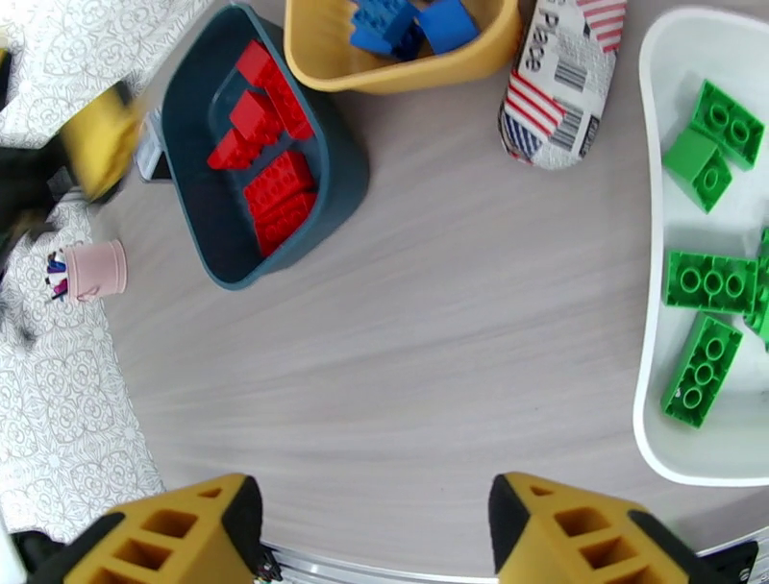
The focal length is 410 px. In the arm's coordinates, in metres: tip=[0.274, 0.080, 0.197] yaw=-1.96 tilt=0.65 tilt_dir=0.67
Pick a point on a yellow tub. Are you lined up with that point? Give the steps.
Yellow tub: pixel (321, 58)
Spot straight below the gripper: (545, 328)
Gap right in the image: about -0.147 m
Gap up in the image: about 0.190 m
Image right, in the arm's axes = (cos(yaw), sin(yaw)) = (cos(-1.96), sin(-1.96)) = (-0.379, -0.925)
Image up, in the arm's axes = (-sin(yaw), cos(yaw)) = (0.925, -0.379)
Move = gap right * image right + gap up * image up = -0.147 * (-0.379, -0.925) + 0.190 * (0.925, -0.379) = (0.231, 0.064) m
Target = tip + move = (0.274, 0.080) + (0.231, 0.064) = (0.505, 0.144) m
Length of the move = sqrt(0.231^2 + 0.064^2) = 0.240 m
Lined up (within 0.02 m)? 0.240 >= 0.02, so no
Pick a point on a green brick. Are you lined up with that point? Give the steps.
Green brick: pixel (706, 359)
Spot straight below the gripper: (545, 328)
Gap right in the image: about 0.109 m
Gap up in the image: about -0.003 m
Image right, in the arm's axes = (cos(yaw), sin(yaw)) = (cos(-1.96), sin(-1.96)) = (-0.379, -0.925)
Image up, in the arm's axes = (-sin(yaw), cos(yaw)) = (0.925, -0.379)
Move = gap right * image right + gap up * image up = 0.109 * (-0.379, -0.925) + (-0.003) * (0.925, -0.379) = (-0.044, -0.100) m
Target = tip + move = (0.274, 0.080) + (-0.044, -0.100) = (0.230, -0.020) m
Length of the move = sqrt((-0.044)^2 + (-0.100)^2) = 0.109 m
Lined up (within 0.02 m)? 0.109 >= 0.02, so no
